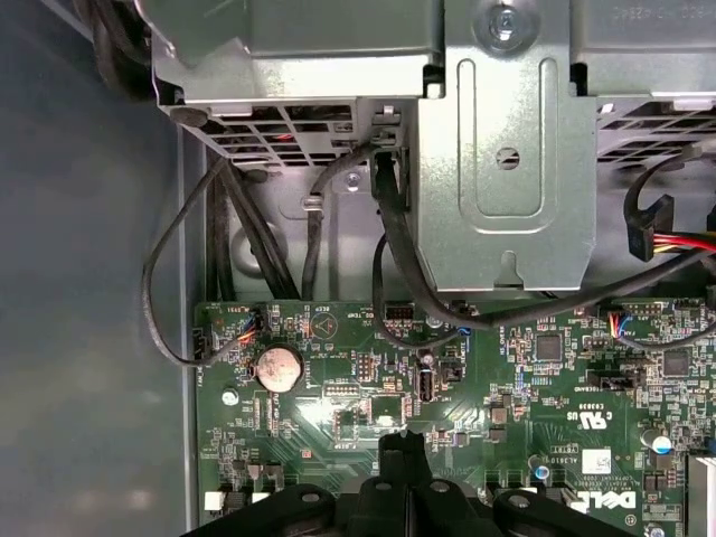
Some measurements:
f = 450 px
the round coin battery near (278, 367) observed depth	19.7 centimetres
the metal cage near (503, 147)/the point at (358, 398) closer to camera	The metal cage near (503, 147)
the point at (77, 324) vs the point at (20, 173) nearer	The point at (20, 173)
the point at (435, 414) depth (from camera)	20.3 centimetres
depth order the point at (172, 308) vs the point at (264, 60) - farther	The point at (172, 308)
